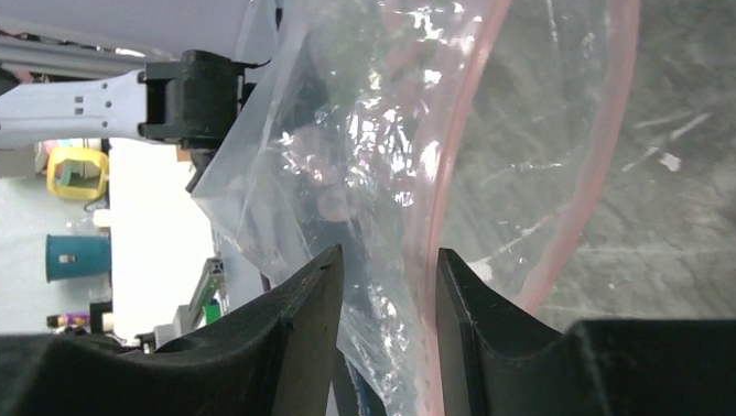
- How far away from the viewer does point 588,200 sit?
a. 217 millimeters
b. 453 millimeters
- a. 217 millimeters
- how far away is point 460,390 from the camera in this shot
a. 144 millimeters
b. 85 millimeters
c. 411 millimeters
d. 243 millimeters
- b. 85 millimeters
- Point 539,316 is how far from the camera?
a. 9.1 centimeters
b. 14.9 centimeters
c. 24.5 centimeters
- c. 24.5 centimeters
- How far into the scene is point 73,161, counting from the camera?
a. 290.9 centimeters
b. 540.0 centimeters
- a. 290.9 centimeters
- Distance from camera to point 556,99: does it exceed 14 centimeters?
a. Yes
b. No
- a. Yes
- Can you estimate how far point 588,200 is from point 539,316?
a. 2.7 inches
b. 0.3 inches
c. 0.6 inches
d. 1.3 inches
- a. 2.7 inches
